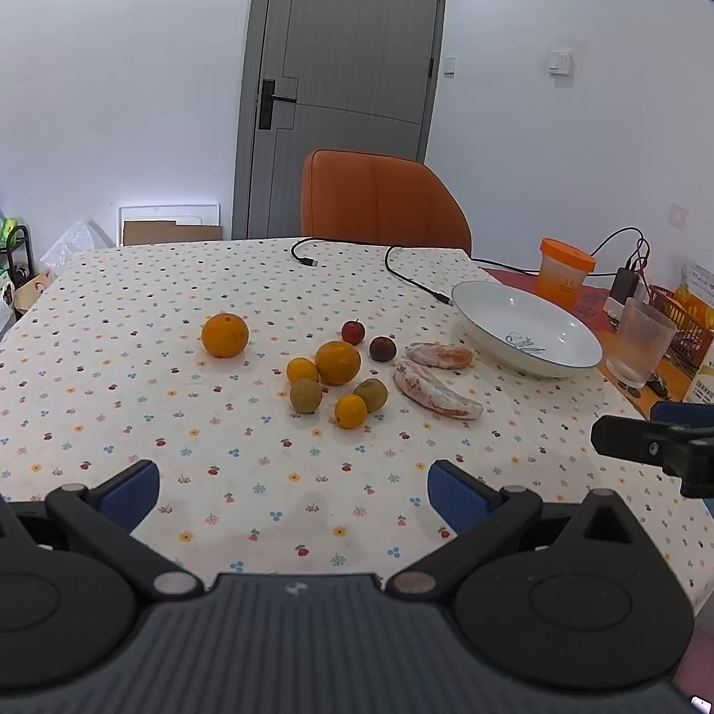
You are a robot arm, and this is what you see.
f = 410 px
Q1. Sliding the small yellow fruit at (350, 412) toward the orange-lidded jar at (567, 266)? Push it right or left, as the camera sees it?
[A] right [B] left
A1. A

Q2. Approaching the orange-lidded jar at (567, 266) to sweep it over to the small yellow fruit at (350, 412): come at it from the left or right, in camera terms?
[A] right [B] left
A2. A

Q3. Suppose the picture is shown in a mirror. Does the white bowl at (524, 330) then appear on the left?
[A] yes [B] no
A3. A

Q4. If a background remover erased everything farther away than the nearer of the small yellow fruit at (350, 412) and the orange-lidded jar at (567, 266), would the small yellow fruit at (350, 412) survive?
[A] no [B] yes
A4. B

